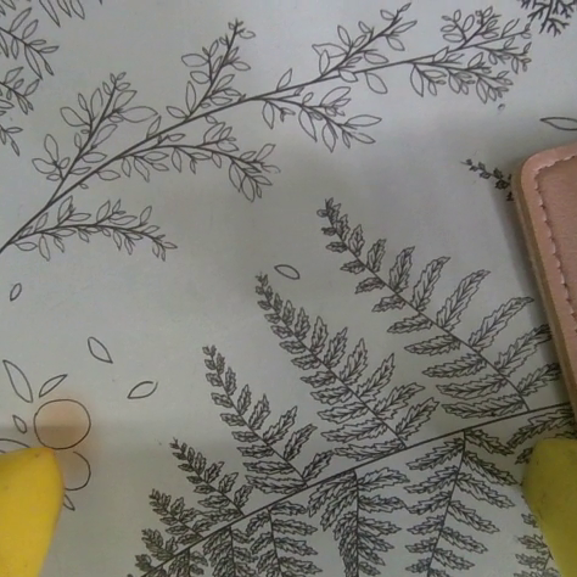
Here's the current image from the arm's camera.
in-plane offset from the gripper's centerline to the reddish-brown stitched-leather card holder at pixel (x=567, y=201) - Right by 5.1 cm, up by 4.9 cm.
end effector approach offset of the reddish-brown stitched-leather card holder - 1.8 cm.
